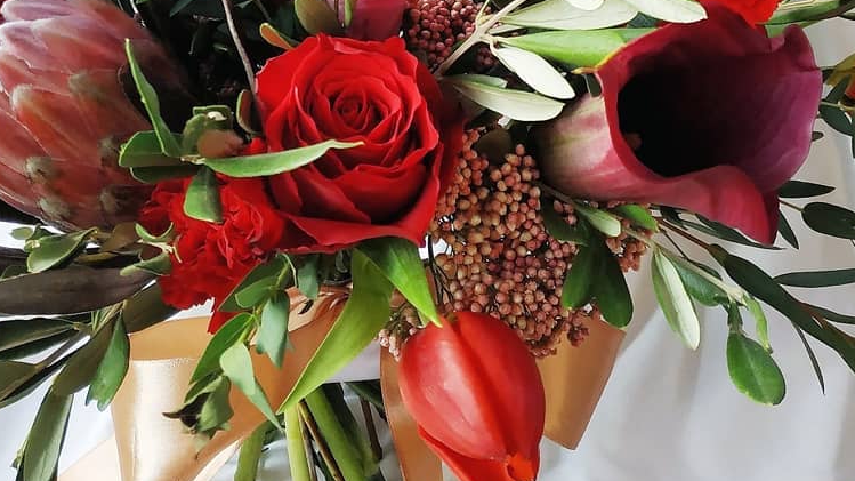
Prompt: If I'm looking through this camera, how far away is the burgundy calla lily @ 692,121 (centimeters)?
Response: 53.7cm

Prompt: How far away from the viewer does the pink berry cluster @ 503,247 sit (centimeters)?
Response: 55.6cm

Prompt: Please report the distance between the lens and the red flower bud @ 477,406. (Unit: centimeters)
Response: 52.8cm

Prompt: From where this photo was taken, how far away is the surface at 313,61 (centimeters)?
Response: 49.9cm

